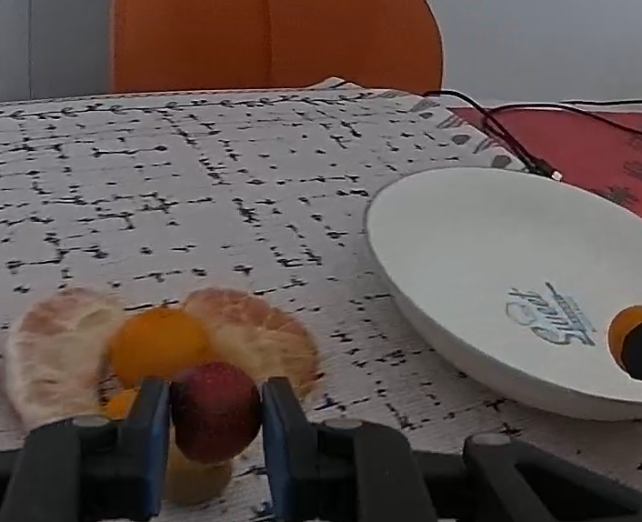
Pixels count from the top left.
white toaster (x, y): not visible
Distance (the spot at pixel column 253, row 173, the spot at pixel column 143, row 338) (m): 0.213
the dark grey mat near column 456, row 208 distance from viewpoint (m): not found
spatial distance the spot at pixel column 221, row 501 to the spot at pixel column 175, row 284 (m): 0.127
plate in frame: yes
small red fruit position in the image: column 214, row 419
